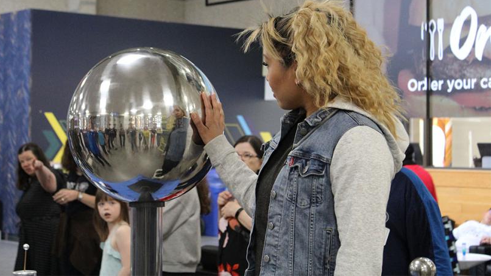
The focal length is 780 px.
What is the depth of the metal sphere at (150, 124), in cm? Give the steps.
Endpoints: (143, 47), (143, 200)
True span ≈ 29.0 cm
Apparent span = 200 − 47 = 153 px
Distance = focal length × true span / apparent span = 780 × 29.0 / 153 = 147.8 cm
